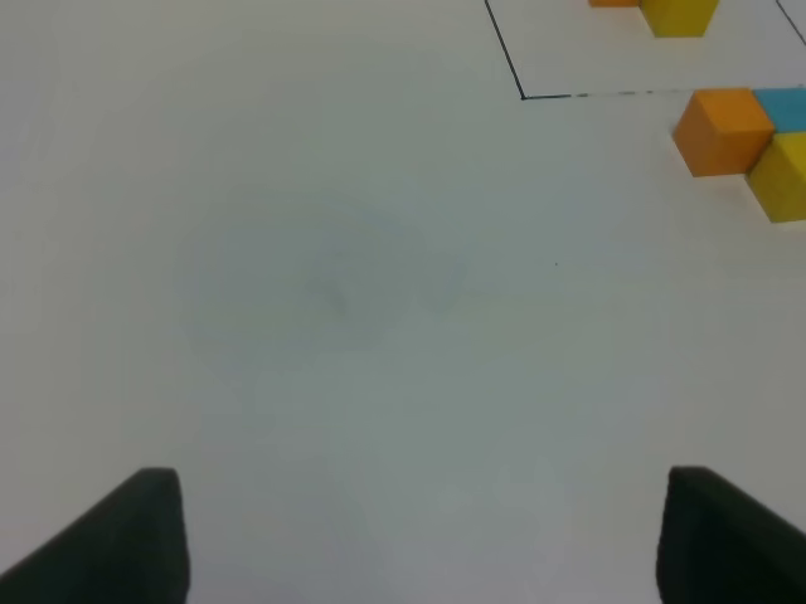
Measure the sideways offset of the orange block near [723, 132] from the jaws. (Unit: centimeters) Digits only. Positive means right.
18.8
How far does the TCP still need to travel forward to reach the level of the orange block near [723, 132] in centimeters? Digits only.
36.6
